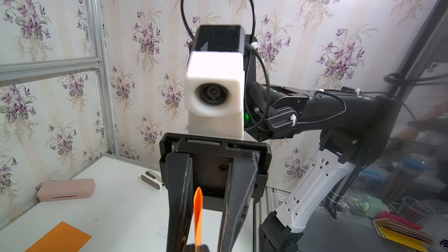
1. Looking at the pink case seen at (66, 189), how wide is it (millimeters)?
71 millimeters
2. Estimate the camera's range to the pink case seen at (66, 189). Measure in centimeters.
63.9 centimeters
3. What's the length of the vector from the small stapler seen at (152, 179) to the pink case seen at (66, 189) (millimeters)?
293 millimeters
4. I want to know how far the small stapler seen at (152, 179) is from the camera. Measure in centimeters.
73.5 centimeters
